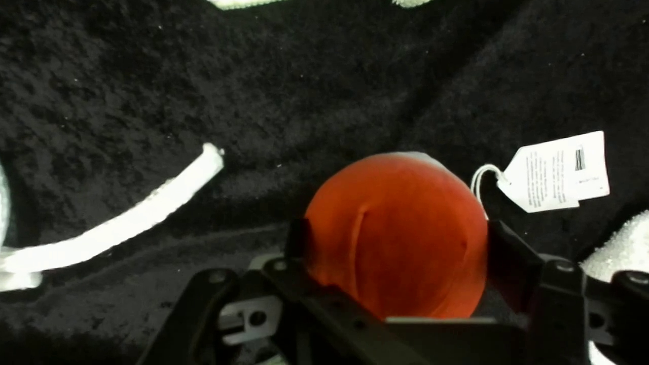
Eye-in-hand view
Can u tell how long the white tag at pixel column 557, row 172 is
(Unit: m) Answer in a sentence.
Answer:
Along its longest axis, the white tag at pixel column 557, row 172 measures 0.051m.
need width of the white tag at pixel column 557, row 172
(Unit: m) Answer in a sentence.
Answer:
The physical width of the white tag at pixel column 557, row 172 comes out to 0.034m.
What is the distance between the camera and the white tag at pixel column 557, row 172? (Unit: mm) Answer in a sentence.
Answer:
Relative to the camera, the white tag at pixel column 557, row 172 sits at a depth of 184mm.
